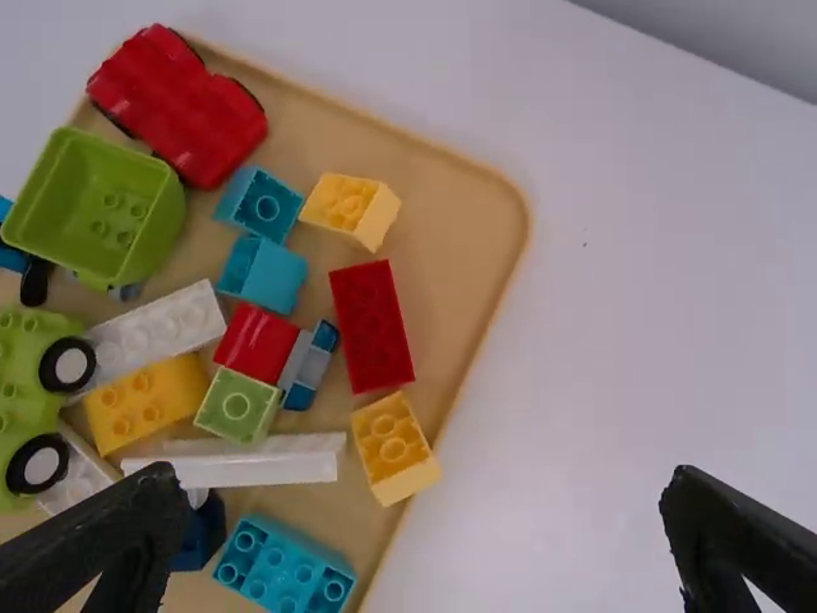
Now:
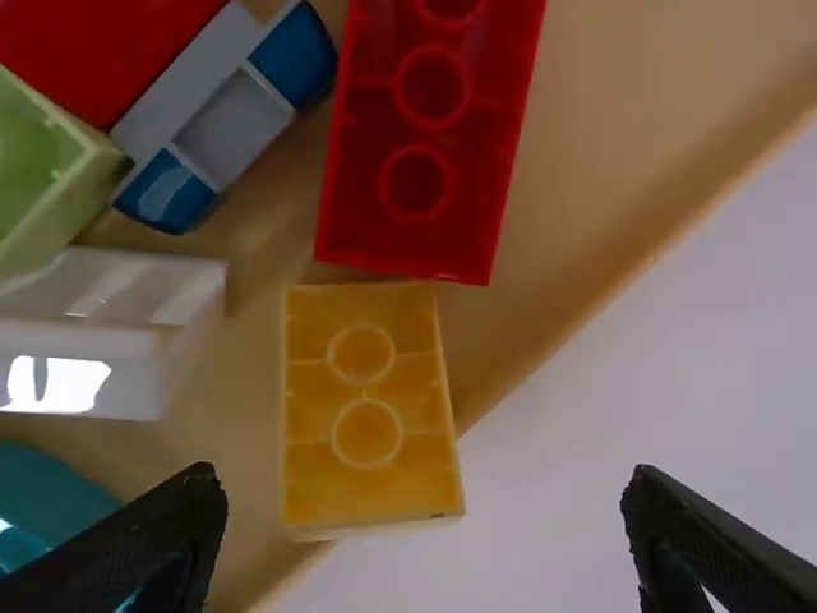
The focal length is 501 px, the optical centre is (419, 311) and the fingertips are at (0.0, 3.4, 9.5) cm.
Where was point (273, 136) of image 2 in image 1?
[327, 364]
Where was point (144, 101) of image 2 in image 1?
[284, 370]
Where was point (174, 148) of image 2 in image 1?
[296, 381]
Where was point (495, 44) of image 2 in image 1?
[385, 303]
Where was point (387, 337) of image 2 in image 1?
[392, 417]
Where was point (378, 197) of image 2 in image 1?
[369, 366]
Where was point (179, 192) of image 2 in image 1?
[302, 394]
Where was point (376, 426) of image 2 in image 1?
[397, 447]
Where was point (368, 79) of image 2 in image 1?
[351, 332]
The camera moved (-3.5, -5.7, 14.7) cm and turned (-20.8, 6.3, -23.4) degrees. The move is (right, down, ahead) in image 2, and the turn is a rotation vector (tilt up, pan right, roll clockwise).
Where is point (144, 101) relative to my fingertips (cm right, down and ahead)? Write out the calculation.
Same point in image 1: (284, 370)
Lens distortion: small
Without the rotation = (284, 370) rotated by (20.8, -6.3, 23.4) degrees = (242, 112)
Parallax in x = 242 − 144 = 98 px
Pixels from centre = 242 − 419 = -177 px
Depth = (focal length × move right − pixels from centre × move ahead) ÷ parallax = (501 × (-3.5) − (-177) × 14.7) ÷ 98 = (-1753.5 − (-2601.9)) ÷ 98 = 848.4 ÷ 98 = 8.7 cm
Right of the camera = (x − centre x) × depth ÷ focal length = (144 − 419) × 8.7 ÷ 501 = -4.8 cm
Down from the camera = (y − centre y) × depth ÷ focal length = (101 − 311) × 8.7 ÷ 501 = -3.6 cm
From the fingertips = (right, down, depth) − fingertips = (-4.8, -3.6, 8.7) − (0.0, 3.4, 9.5) = (-4.8, -7.0, -0.8) cm
Would closing now pinch that exact spot? no
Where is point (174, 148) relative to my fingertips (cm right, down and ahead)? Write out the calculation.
Same point in image 1: (296, 381)
Lens distortion: small
Without the rotation = (296, 381) rotated by (20.8, -6.3, 23.4) degrees = (251, 130)
Parallax in x = 251 − 174 = 77 px
Pixels from centre = 251 − 419 = -168 px
Depth = (focal length × move right − pixels from centre × move ahead) ÷ parallax = (501 × (-3.5) − (-168) × 14.7) ÷ 77 = (-1753.5 − (-2469.6)) ÷ 77 = 716.1 ÷ 77 = 9.3 cm
Right of the camera = (x − centre x) × depth ÷ focal length = (174 − 419) × 9.3 ÷ 501 = -4.5 cm
Down from the camera = (y − centre y) × depth ÷ focal length = (148 − 311) × 9.3 ÷ 501 = -3.0 cm
From the fingertips = (right, down, depth) − fingertips = (-4.5, -3.0, 9.3) − (0.0, 3.4, 9.5) = (-4.5, -6.4, -0.2) cm
Would closing now pinch that exact spot? no
